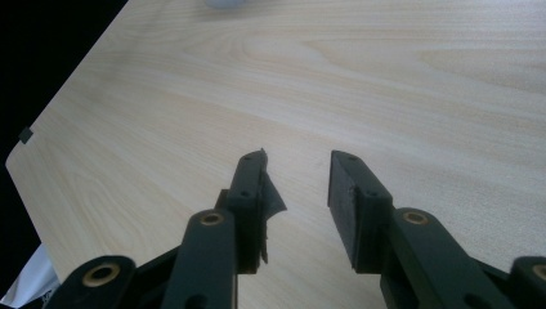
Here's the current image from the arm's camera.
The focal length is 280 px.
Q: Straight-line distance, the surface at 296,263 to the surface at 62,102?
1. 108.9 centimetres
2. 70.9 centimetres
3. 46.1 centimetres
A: 3
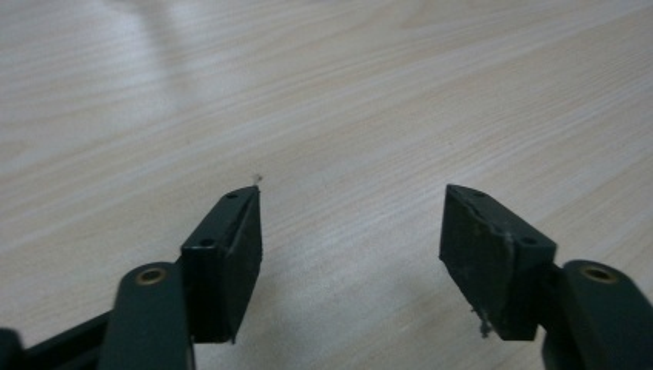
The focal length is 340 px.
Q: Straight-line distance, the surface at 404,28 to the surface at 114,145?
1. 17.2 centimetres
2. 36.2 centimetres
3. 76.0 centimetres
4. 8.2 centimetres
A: 1
